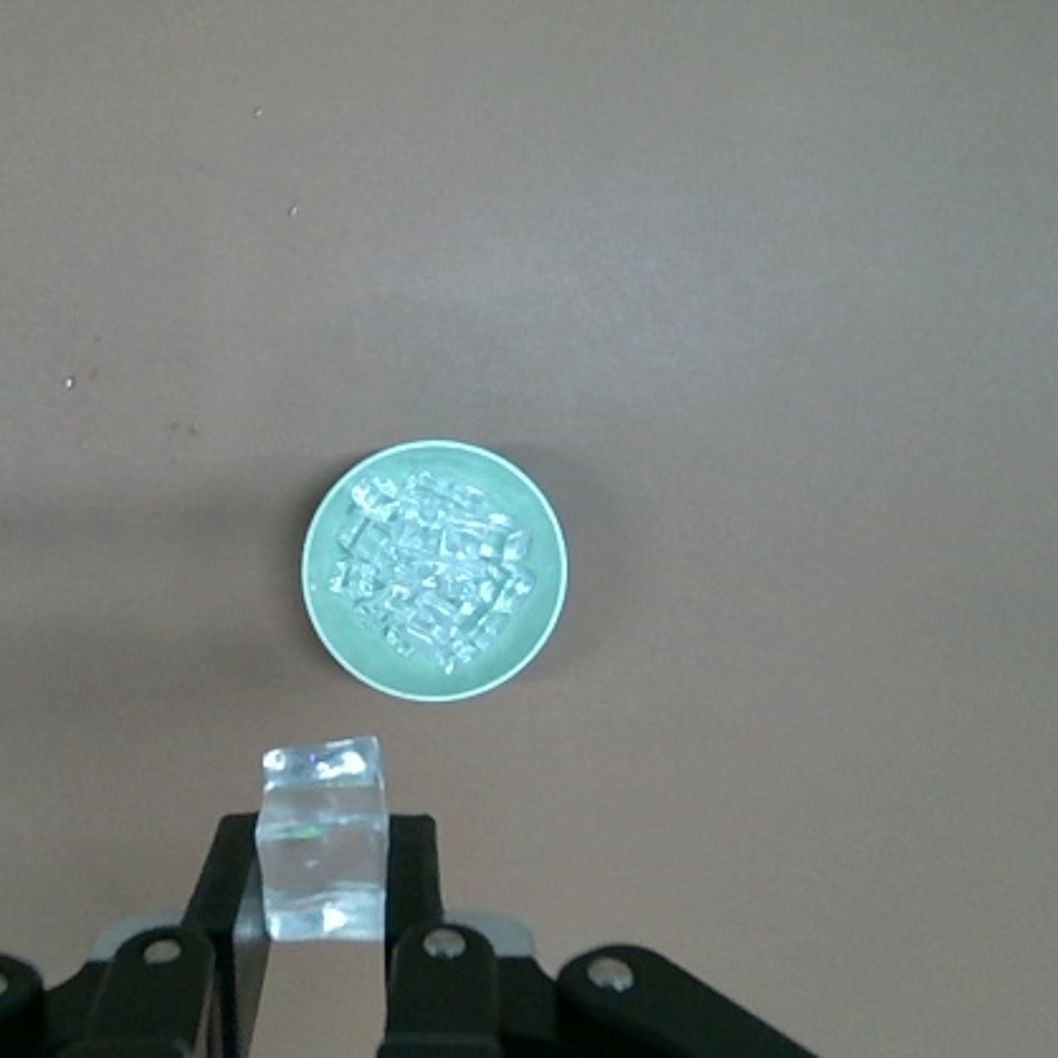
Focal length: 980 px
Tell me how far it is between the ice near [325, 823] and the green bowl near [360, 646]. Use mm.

Roughly 376 millimetres.

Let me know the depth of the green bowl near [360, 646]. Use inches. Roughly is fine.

Roughly 21 inches.

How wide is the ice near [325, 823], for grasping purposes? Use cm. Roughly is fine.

Roughly 2 centimetres.

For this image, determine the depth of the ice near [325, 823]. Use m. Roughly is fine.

Roughly 0.15 metres.

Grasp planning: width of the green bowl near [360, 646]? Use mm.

Roughly 136 millimetres.

